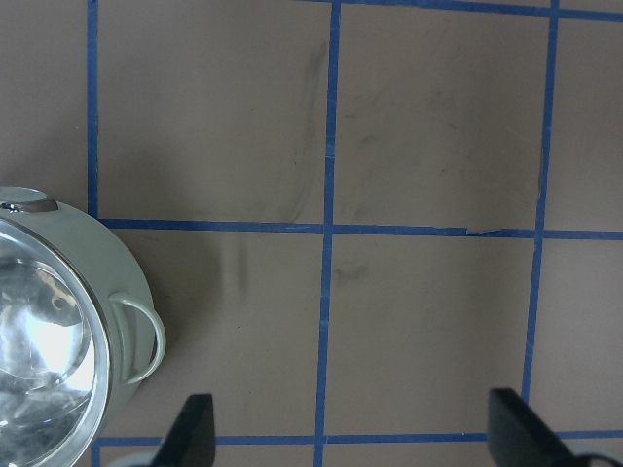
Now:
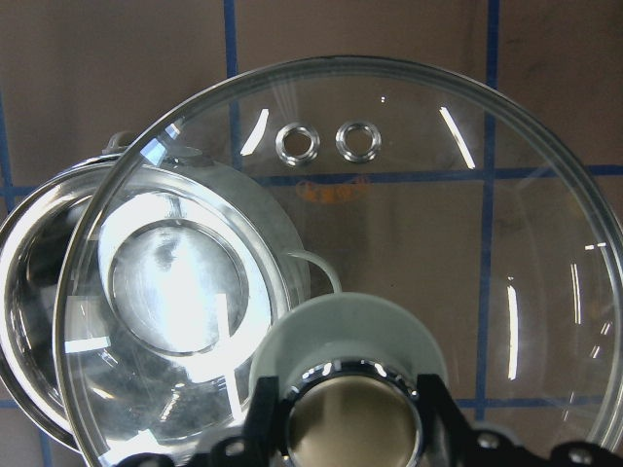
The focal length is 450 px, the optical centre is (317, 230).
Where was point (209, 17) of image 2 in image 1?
[72, 70]
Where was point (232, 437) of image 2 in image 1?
on the gripper
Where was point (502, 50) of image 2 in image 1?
[340, 122]
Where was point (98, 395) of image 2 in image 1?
out of view
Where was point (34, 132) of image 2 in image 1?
out of view
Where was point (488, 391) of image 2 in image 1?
[326, 428]
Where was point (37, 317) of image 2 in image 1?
out of view
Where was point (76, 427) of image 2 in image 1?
out of view
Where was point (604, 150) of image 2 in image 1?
[425, 213]
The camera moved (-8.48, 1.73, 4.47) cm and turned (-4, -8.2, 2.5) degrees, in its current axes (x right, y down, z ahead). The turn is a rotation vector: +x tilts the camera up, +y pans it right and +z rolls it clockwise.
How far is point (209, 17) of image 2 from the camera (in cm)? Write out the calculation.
In image 1: (72, 70)
Lens distortion: small
With the camera's turn undone = (72, 70) rotated by (4, 8.2, -2.5) degrees = (138, 55)
Parallax in x = 138 - 209 = -71 px
Pixels from centre = 138 - 317 = -179 px
Depth = (focal length * move right - pixels from centre * move ahead) / parallax = (450 * (-8.48) - (-179) * 4.47) / (-71) = (-3816 - (-800.13)) / (-71) = -3015.87 / (-71) = 42.5 cm
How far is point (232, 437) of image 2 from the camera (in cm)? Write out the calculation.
In image 1: it moves with the camera, so can't triangulate
Estimated depth ≈ 11.3 cm
